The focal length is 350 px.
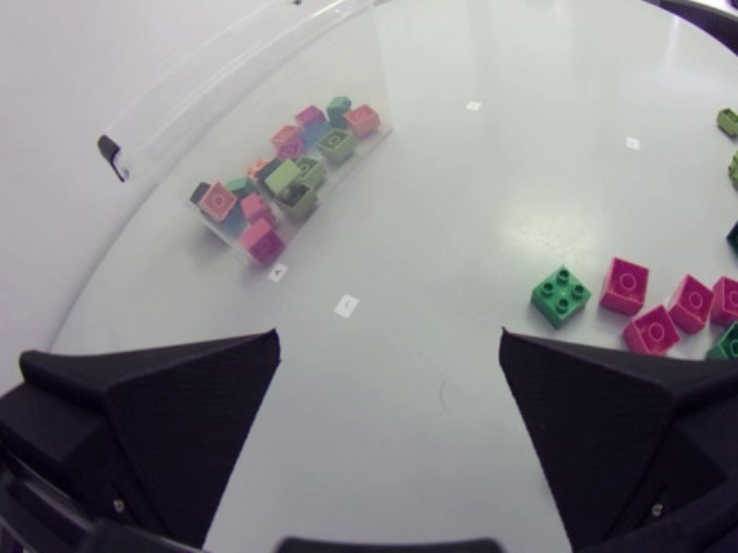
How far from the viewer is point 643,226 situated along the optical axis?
0.232 metres

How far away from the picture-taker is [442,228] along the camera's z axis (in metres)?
0.296

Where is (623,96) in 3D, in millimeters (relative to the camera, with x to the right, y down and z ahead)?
(324, -226, 312)

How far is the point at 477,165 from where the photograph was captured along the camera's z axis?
32.1 cm

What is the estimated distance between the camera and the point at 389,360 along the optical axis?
0.825ft

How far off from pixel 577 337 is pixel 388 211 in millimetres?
200

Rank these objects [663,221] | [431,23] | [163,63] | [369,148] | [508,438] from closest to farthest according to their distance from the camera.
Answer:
[508,438] < [663,221] < [369,148] < [163,63] < [431,23]

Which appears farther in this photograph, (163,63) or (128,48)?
(163,63)

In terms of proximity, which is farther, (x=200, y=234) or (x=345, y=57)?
(x=200, y=234)

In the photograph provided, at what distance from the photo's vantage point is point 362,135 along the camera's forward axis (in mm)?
351

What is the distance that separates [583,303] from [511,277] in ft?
0.202

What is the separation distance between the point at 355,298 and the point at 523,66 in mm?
400

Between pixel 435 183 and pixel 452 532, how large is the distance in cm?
29.7

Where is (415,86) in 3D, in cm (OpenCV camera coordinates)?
(6.3, -26.1, 42.7)

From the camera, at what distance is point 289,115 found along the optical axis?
26.2cm

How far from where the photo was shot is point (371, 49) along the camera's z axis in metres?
0.292

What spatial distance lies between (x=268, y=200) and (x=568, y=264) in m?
0.258

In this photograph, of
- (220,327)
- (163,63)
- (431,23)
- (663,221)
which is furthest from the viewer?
(431,23)

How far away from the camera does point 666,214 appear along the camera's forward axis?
8.96 inches

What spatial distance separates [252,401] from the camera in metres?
0.089

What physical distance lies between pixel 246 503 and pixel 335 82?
1.204ft

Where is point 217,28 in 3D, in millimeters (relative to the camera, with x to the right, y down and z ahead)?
(-294, -456, 486)
